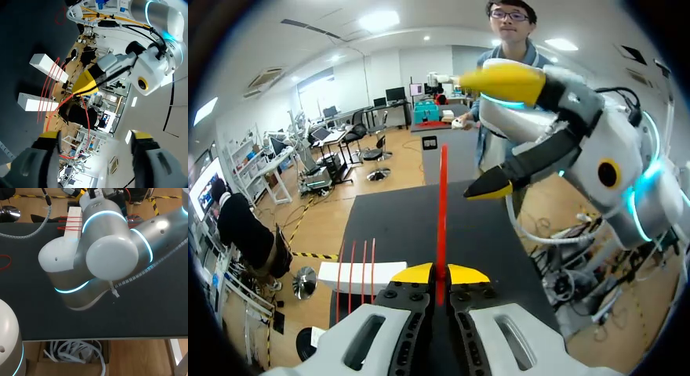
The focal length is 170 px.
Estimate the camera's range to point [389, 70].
Around 3.66 m

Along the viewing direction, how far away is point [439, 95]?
Around 3.03 m

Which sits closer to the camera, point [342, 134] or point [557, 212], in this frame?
Point [557, 212]

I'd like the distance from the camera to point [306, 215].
Around 1.78 m

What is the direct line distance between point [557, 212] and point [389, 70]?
Around 5.18 m

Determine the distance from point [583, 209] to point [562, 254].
Around 1.36 m

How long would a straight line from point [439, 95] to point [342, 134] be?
Around 2.10 m

